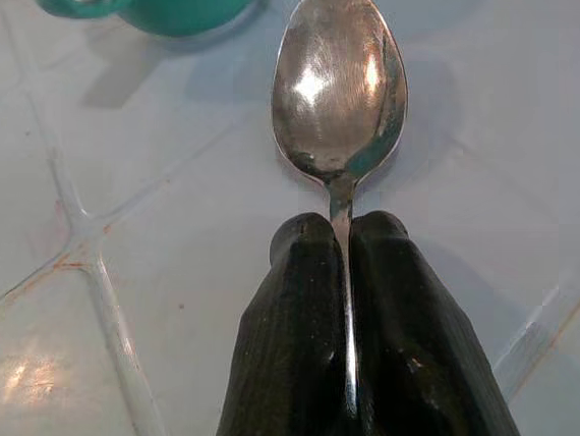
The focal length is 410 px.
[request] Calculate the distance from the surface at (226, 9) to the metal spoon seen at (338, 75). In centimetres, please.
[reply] 7.6 cm
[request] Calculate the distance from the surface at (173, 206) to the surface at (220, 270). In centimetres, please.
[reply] 2.9 cm
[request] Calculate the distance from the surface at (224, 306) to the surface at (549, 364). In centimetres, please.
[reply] 7.3 cm
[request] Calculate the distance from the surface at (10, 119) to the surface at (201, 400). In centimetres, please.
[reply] 14.4 cm
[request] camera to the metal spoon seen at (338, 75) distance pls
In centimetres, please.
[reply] 11.4 cm
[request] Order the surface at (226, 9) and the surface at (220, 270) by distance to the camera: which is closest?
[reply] the surface at (220, 270)
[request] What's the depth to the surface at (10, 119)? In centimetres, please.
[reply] 16.6 cm
